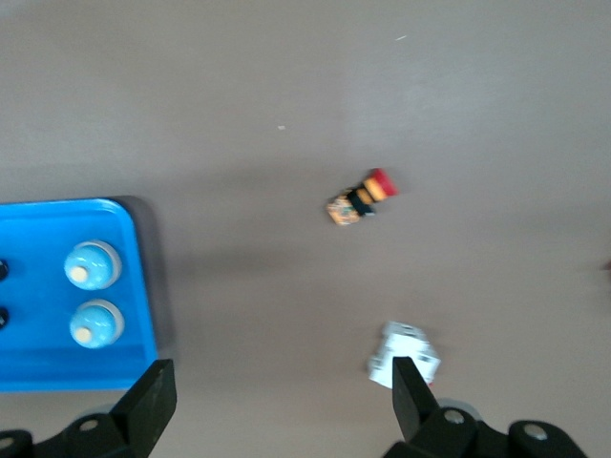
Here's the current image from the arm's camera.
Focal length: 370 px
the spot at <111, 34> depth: 42.7 centimetres.
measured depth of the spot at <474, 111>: 42.3 centimetres.
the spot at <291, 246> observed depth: 47.5 centimetres.
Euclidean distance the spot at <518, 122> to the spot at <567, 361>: 32.3 centimetres.
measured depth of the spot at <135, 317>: 51.1 centimetres.
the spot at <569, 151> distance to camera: 42.7 centimetres.
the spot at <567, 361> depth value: 48.8 centimetres.
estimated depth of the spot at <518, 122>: 42.3 centimetres.
